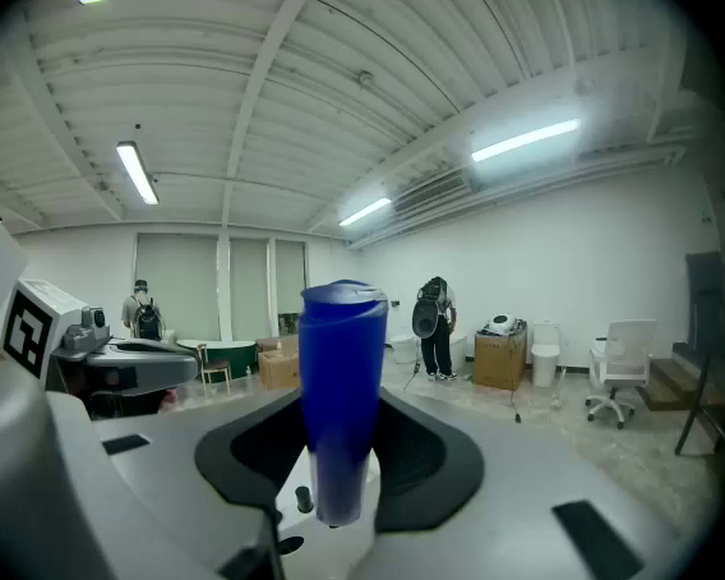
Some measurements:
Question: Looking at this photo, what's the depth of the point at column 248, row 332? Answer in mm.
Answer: roughly 3457 millimeters

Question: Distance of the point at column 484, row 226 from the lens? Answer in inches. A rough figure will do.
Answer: roughly 112 inches

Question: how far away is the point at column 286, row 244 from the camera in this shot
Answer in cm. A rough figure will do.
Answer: roughly 411 centimeters

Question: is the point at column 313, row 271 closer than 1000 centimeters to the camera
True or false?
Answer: true

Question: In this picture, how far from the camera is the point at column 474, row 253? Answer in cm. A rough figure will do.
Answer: roughly 302 centimeters

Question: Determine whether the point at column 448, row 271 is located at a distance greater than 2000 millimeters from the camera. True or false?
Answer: true

